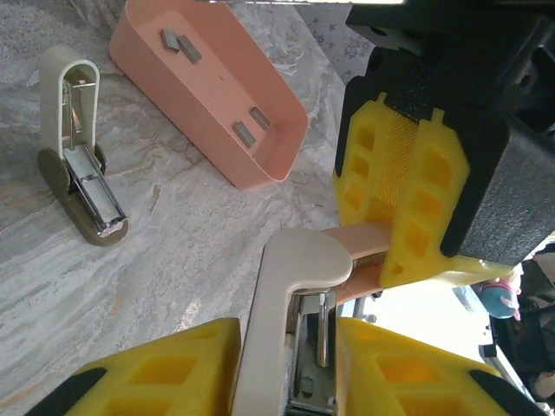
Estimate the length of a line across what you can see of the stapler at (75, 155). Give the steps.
Physical size ≈ 10.9 cm
Edges: (55, 46), (92, 243)
Size in the image = sqrt((92 - 55)^2 + (243 - 46)^2) = 200 px
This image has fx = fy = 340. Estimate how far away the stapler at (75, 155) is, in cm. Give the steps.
Depth = focal length * physical size / size in the image = 340 * 10.9 / 200 = 18.5 cm
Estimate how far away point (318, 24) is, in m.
0.614
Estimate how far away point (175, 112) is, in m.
0.274
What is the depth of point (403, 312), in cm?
50.6
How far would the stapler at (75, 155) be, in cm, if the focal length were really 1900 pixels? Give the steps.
Depth = focal length * physical size / size in the image = 1900 * 10.9 / 200 = 103.5 cm
